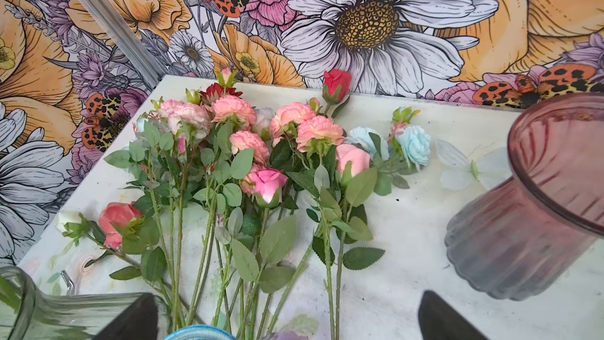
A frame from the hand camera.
How far left/right must the TCP travel to sit in line with the stem located at (8, 301)? I need it in mm. Answer: Left 248 mm
Please estimate how far the stem located at (8, 301) lies ahead of the gripper tips along its pointing axis. I need it in mm. Answer: 88 mm
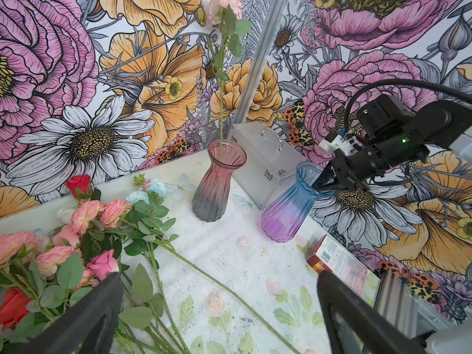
How far left/right must the TCP travel to sit in line with the red-tinted vase located at (227, 155)? I need it in mm. Answer: Right 13 mm
Please estimate how far the red-tinted vase located at (227, 155) lies ahead of the gripper tips along its pointing axis. I need it in mm. Answer: 409 mm
